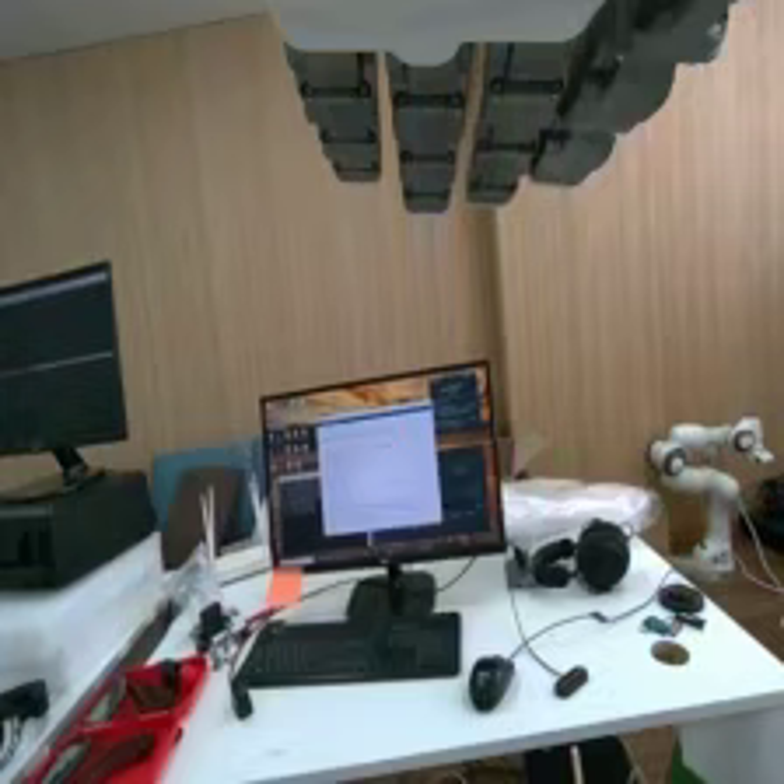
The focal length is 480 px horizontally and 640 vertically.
> Estimate how far from the lens the rectangular monitor at pixel <400, 470> is. Give it in cm. Roughly is fine. Digits only.
111
> What is the real-world size of the rectangular monitor at pixel <400, 470> at its longest? Give it in cm. Roughly is fine. Digits only.
52
